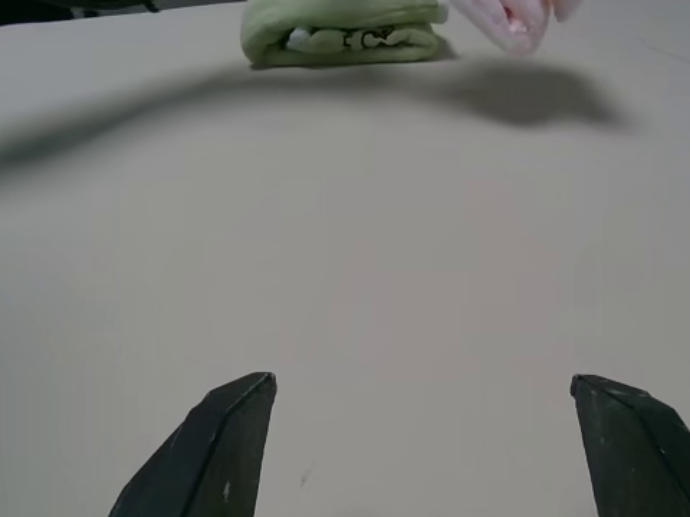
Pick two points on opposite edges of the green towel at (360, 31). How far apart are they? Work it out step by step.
Real size ≈ 16.2 cm
Opposite edges: (242, 31), (433, 31)
Size in pixels = 433 - 242 = 191 px
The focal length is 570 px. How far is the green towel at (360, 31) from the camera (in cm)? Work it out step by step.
Distance = focal length * real size / size in pixels = 570 * 16.2 / 191 = 48.3 cm
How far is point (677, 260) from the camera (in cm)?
26.2
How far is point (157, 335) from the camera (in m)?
0.226
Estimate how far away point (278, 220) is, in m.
0.291
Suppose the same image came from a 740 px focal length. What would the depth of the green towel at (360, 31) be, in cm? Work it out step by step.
Distance = focal length * real size / size in pixels = 740 * 16.2 / 191 = 62.8 cm
